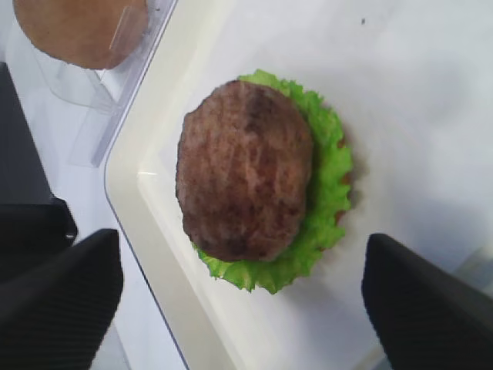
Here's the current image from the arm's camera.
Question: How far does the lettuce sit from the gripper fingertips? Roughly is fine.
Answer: My estimate: 2 in.

